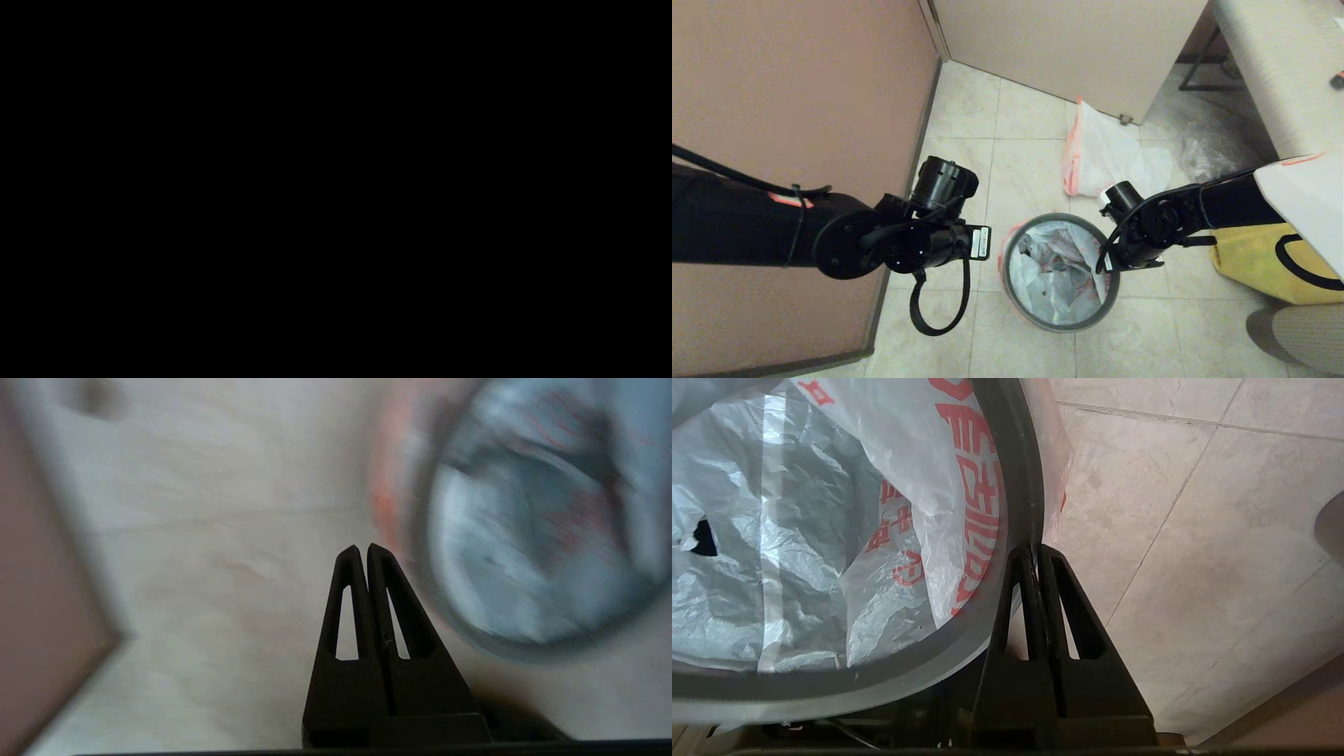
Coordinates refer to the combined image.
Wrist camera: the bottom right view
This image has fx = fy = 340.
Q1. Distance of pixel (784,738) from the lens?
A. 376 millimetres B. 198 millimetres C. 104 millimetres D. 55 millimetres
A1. A

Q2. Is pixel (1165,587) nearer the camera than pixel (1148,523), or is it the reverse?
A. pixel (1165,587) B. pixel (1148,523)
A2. B

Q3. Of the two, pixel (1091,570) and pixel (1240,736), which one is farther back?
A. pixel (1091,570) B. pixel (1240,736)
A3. B

